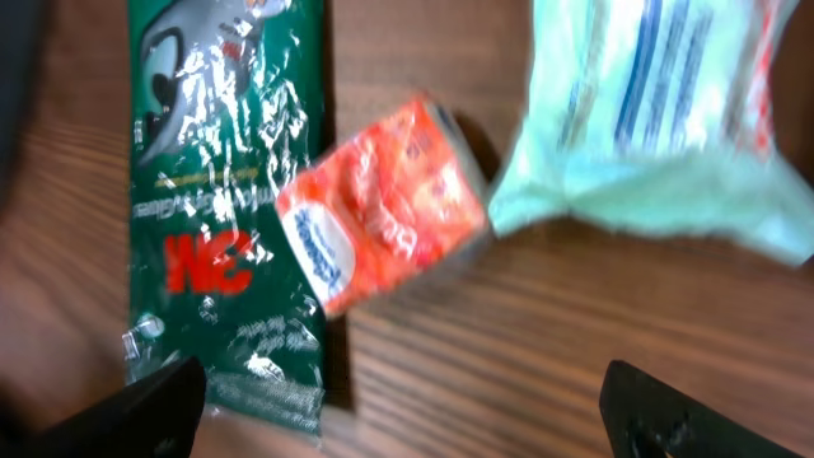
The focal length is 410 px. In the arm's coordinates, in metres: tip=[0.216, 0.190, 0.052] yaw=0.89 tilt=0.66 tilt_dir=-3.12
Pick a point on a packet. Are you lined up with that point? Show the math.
Packet: pixel (645, 157)
Where the gripper would land if it went straight down: (483, 330)
Offset right in the picture: about 0.052 m
Offset up in the picture: about 0.054 m
Picture right, in the arm's axes = (cos(yaw), sin(yaw)) = (cos(0.89), sin(0.89)) = (0.629, 0.777)
Picture up, in the arm's axes = (-sin(yaw), cos(yaw)) = (-0.777, 0.629)
Move = offset right * picture right + offset up * picture up = 0.052 * (0.629, 0.777) + 0.054 * (-0.777, 0.629) = (-0.009, 0.074) m
New position = tip + move = (0.216, 0.190) + (-0.009, 0.074) = (0.207, 0.264) m
Distance to move = sqrt((-0.009)^2 + 0.074^2) = 0.075 m
Lined up (within 0.02 m)? 0.075 >= 0.02, so no
